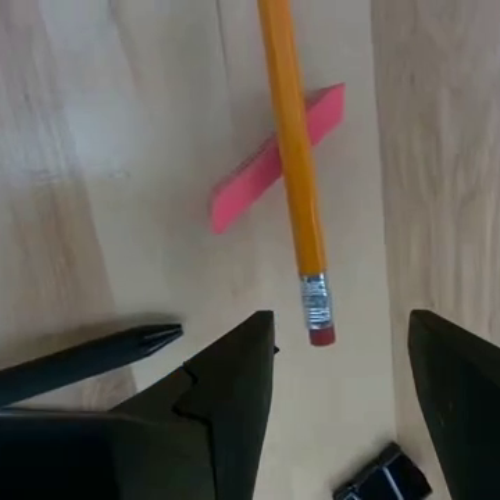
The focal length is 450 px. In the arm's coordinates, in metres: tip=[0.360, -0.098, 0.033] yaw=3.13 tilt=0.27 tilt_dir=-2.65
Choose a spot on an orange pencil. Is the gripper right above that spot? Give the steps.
Orange pencil: at (290, 153)
Spot straight below the gripper: (337, 323)
Gap right in the image ≈ -0.011 m
Gap up in the image ≈ 0.043 m
Image right, in the arm's axes = (cos(yaw), sin(yaw)) = (cos(3.13), sin(3.13)) = (-1.000, 0.012)
Image up, in the arm's axes = (-sin(yaw), cos(yaw)) = (-0.012, -1.000)
Move = gap right * image right + gap up * image up = -0.011 * (-1.000, 0.012) + 0.043 * (-0.012, -1.000) = (0.010, -0.043) m
Target = tip + move = (0.360, -0.098) + (0.010, -0.043) = (0.370, -0.141) m
Distance to move = sqrt(0.010^2 + (-0.043)^2) = 0.044 m
Lined up (within 0.02 m)? 0.044 >= 0.02, so no
